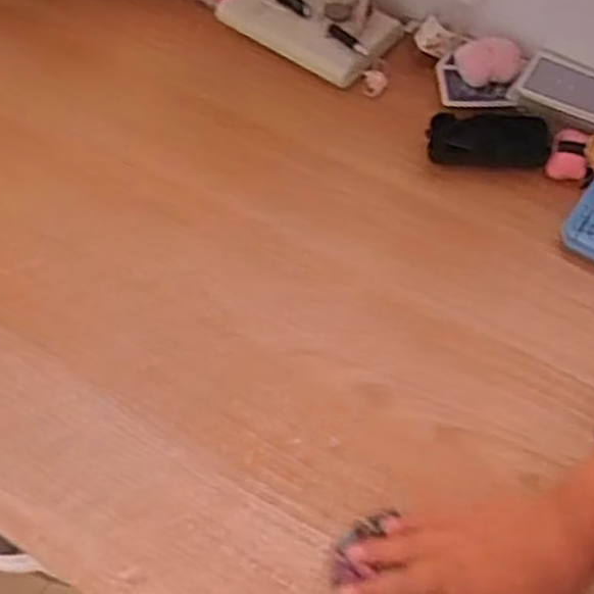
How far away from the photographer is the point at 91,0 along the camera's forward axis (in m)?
0.848

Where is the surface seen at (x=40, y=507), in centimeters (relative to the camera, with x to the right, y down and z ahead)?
(-17.5, 14.7, 57.5)

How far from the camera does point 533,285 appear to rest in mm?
628

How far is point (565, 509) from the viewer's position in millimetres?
455

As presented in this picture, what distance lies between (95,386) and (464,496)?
0.290 meters

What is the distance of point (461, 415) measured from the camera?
577 millimetres

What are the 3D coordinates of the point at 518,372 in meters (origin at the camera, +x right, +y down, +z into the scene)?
(0.172, 0.058, 0.587)

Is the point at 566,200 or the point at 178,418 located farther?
the point at 566,200

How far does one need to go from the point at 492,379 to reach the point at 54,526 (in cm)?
32.9

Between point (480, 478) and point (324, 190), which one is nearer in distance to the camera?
point (480, 478)

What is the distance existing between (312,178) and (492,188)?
16.3cm

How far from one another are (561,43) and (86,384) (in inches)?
20.37

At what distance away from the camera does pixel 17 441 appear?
60.7cm

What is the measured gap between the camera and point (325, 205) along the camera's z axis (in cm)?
69.4

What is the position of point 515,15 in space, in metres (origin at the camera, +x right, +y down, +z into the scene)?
(0.206, -0.265, 0.717)

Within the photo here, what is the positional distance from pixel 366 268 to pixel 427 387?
0.120 meters

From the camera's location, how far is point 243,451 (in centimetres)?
58.4

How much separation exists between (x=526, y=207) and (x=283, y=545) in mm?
354

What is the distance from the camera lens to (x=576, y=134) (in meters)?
0.690

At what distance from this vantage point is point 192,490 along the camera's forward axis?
570mm

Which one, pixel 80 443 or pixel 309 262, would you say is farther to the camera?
pixel 309 262
